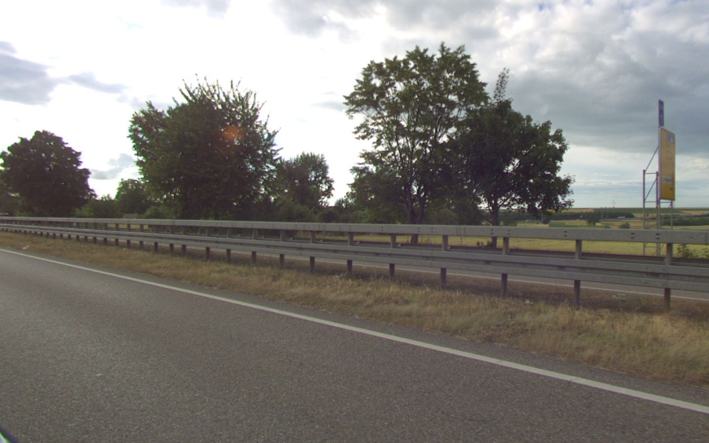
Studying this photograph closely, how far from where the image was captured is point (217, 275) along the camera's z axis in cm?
1069

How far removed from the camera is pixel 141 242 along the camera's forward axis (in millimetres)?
20053

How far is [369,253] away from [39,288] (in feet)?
21.0

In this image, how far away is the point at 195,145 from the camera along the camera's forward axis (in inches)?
1376

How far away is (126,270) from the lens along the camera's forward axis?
41.2 feet

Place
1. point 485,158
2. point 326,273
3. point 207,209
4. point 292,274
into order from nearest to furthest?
point 292,274 → point 326,273 → point 485,158 → point 207,209

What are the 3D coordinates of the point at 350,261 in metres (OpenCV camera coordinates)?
(-0.08, 0.90, 11.36)

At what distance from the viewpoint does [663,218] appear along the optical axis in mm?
17678

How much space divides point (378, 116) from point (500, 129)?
288 inches

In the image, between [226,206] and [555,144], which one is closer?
[555,144]

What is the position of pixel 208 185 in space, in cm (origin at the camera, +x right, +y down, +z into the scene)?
(-1037, -258, 3562)

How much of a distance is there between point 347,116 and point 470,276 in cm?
1791

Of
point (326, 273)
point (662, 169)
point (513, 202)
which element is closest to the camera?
point (326, 273)

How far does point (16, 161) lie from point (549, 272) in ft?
273

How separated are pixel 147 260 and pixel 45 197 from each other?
68954 millimetres

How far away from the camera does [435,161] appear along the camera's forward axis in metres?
23.5

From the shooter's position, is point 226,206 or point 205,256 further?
point 226,206

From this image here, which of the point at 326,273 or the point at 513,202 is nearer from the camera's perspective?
the point at 326,273

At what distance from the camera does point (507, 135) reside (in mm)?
21190

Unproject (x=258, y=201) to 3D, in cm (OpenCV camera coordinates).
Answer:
(-692, -143, 3602)

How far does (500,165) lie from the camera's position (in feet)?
68.1

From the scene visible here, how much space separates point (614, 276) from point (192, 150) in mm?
33245

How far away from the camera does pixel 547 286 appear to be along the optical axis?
8.86 m
